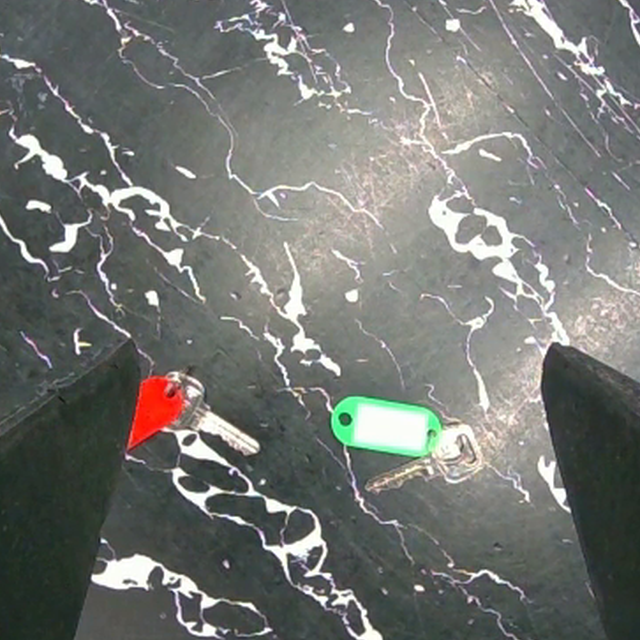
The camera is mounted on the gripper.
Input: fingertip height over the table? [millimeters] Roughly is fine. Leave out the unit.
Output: 165
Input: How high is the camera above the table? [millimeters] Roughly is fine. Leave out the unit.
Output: 315
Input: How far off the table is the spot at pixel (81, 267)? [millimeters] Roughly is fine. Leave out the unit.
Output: 0
